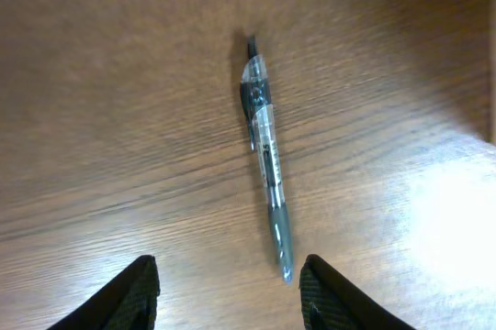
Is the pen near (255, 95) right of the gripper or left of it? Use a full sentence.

To bring the tool in line with the pen near (255, 95), nudge it right.

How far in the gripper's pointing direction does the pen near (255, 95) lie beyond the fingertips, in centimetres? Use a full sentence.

In the gripper's forward direction, the gap from the tips to the pen near (255, 95) measures 7.7 cm.

